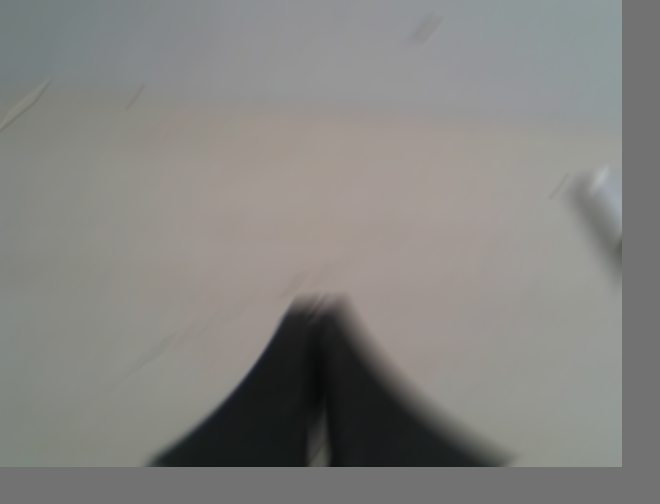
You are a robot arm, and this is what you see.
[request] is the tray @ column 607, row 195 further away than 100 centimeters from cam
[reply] No
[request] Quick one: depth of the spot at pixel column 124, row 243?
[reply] ~40.6 centimeters
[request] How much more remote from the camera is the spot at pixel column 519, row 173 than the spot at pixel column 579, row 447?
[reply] ~26.8 centimeters
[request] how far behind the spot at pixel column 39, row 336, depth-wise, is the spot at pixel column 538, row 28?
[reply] ~25.5 centimeters
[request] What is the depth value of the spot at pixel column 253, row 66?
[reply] ~61.8 centimeters
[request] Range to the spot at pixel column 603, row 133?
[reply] ~64.9 centimeters
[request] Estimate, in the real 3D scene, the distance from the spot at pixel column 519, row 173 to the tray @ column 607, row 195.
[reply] ~8.9 centimeters
